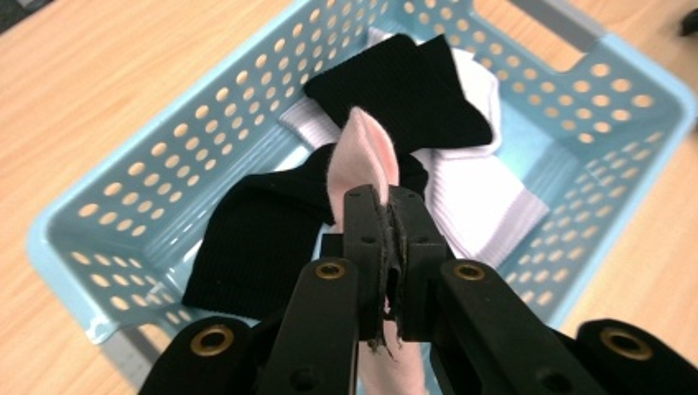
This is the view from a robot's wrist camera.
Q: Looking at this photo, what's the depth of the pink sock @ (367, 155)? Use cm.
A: 13.2
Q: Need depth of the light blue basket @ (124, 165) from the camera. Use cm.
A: 17.7
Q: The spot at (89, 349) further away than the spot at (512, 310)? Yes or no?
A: yes
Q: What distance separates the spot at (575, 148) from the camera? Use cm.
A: 27.0
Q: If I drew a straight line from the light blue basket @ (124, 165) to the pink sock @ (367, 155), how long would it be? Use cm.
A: 12.7
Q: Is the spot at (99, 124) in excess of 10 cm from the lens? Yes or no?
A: yes
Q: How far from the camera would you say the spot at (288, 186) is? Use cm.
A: 23.2
